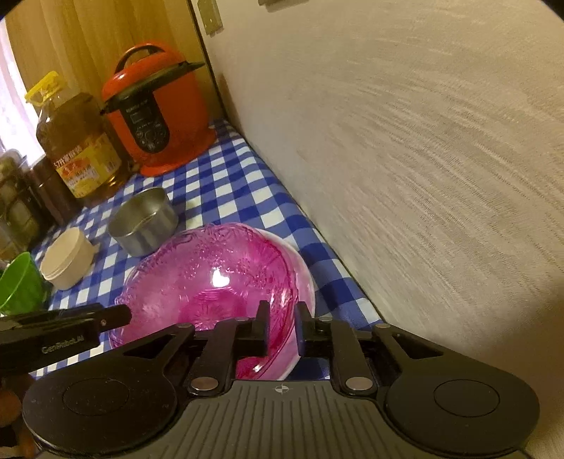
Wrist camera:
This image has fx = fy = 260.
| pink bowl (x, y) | (212, 275) |
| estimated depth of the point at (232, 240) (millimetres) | 269 |
